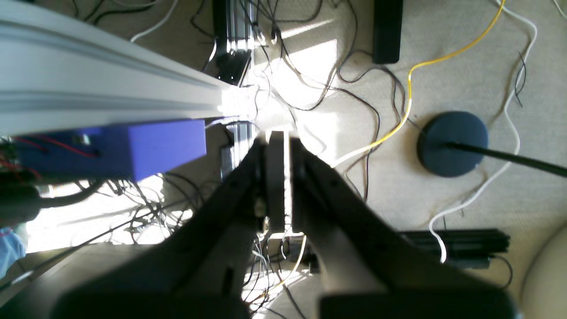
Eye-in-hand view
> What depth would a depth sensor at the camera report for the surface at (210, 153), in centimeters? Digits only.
84.2
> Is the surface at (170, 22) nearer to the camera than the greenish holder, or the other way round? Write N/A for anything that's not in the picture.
N/A
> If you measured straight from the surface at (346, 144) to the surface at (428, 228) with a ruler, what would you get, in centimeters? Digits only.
45.9
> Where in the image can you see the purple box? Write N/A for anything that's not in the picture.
(115, 148)
